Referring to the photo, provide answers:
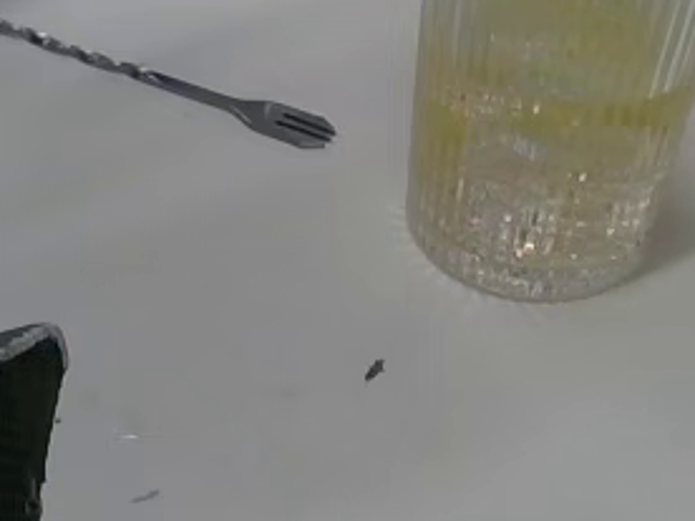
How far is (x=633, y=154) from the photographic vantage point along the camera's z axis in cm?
23.6

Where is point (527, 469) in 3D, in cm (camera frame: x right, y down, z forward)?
(3.9, 4.6, 22.0)

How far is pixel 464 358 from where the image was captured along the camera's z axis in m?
0.242

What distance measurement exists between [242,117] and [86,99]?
0.051 meters

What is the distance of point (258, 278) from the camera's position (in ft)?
0.851

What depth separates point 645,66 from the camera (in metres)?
0.218

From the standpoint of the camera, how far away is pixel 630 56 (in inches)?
8.48

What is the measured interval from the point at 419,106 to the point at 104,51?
0.427 ft

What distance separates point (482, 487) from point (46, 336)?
0.140m

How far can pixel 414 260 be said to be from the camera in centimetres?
26.6

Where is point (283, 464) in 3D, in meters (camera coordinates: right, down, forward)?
(-0.015, 0.045, 0.218)

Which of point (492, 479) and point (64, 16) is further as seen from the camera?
point (64, 16)

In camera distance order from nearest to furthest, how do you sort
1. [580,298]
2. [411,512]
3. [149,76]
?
[411,512], [580,298], [149,76]

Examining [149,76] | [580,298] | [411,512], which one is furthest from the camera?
[149,76]

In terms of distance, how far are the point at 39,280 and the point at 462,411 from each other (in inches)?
4.48

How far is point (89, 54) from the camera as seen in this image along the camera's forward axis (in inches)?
13.02

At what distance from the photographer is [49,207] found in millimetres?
275

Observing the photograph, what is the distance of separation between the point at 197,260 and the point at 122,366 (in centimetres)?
4.0

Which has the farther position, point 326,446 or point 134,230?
point 134,230

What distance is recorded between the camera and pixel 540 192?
242 mm

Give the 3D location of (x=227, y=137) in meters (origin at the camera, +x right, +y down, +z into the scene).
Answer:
(-0.037, -0.037, 0.302)

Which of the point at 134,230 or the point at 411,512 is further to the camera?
the point at 134,230

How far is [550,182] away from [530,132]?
0.050 ft
